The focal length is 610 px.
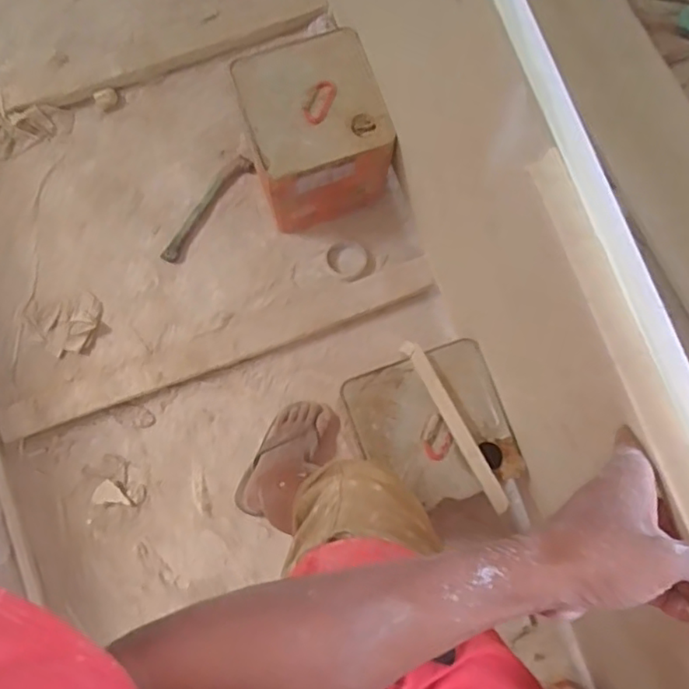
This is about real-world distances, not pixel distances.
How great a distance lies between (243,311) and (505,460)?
578 mm

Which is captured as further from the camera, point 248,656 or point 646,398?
point 646,398

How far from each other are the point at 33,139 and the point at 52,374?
19.36 inches

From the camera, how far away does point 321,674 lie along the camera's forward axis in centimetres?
29.6

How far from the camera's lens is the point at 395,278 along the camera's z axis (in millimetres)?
1218

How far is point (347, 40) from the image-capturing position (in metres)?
1.045

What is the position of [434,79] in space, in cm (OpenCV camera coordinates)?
(20.7, -61.0, 140.5)

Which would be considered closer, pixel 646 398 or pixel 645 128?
pixel 646 398

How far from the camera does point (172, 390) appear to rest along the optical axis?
46.23 inches

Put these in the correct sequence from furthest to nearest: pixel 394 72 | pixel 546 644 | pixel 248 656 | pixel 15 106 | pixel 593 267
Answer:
pixel 394 72, pixel 15 106, pixel 546 644, pixel 593 267, pixel 248 656

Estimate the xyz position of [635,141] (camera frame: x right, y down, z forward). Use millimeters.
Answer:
(583, -406, 1221)

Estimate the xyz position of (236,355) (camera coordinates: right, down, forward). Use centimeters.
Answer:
(-20.6, 2.2, 116.8)

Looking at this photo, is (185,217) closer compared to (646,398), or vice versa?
(646,398)

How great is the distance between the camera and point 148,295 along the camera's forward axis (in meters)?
1.216

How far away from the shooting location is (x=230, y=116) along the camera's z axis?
1.281 m

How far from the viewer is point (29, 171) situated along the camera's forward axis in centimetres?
124.4

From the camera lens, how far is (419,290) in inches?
47.70

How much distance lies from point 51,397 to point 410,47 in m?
1.067

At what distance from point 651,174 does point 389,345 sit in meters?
0.627

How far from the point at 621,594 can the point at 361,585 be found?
13.5cm

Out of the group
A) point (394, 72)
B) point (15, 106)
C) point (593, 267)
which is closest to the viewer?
point (593, 267)

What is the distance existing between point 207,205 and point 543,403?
0.777 meters

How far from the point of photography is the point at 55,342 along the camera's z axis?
1.177 meters
